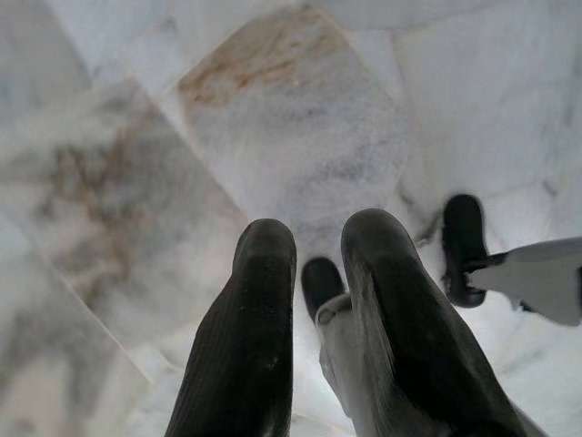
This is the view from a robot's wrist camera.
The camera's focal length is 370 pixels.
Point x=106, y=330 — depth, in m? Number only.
0.64

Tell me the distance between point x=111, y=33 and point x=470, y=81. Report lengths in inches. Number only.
24

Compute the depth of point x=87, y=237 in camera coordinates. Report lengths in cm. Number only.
63

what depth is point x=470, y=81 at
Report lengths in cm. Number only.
63

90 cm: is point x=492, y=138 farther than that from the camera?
No

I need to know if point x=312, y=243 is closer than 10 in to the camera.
No

